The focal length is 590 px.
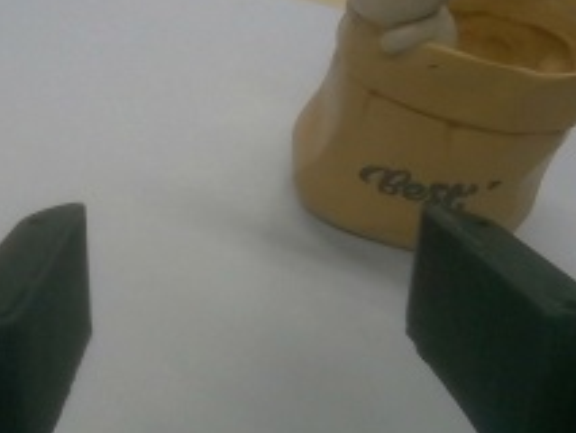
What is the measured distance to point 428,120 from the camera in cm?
17.3

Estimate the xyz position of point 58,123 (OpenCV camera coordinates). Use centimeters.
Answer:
(-9.6, -3.9, 23.5)

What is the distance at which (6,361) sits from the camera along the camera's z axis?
6.5 cm

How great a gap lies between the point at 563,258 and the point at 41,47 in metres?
0.24

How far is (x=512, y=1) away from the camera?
20.6cm

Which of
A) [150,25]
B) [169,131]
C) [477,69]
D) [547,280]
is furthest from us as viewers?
[150,25]

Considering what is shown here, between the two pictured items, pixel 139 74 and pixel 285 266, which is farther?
pixel 139 74

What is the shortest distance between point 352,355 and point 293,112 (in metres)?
0.12

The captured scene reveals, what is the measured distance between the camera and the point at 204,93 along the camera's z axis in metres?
0.26

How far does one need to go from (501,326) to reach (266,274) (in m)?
0.12

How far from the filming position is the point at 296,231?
0.21 meters

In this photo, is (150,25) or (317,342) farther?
(150,25)

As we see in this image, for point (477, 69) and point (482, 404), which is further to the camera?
point (477, 69)

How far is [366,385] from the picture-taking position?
178 millimetres

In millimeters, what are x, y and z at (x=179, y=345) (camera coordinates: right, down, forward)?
(-33, 39, 176)

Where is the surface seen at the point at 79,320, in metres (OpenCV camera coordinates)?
(-0.033, 0.017, 0.090)

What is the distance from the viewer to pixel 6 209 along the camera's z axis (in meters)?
0.20

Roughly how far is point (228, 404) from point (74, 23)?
0.709 ft

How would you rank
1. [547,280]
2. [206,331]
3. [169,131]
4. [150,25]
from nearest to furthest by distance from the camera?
[547,280] → [206,331] → [169,131] → [150,25]

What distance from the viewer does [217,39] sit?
0.962 feet

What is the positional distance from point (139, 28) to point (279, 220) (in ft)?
0.47

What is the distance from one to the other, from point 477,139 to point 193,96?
0.13 meters

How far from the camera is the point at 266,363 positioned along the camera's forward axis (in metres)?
0.18
